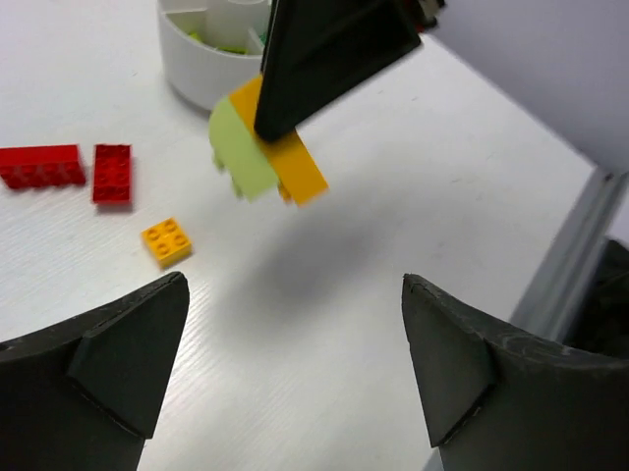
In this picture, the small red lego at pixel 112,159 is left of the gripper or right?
left
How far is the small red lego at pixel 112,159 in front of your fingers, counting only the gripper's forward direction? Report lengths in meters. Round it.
0.20
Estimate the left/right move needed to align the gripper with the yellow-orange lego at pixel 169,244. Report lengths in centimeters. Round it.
11 left
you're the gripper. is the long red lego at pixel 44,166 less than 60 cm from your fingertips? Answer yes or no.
Yes
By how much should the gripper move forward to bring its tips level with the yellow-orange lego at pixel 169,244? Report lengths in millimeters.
123
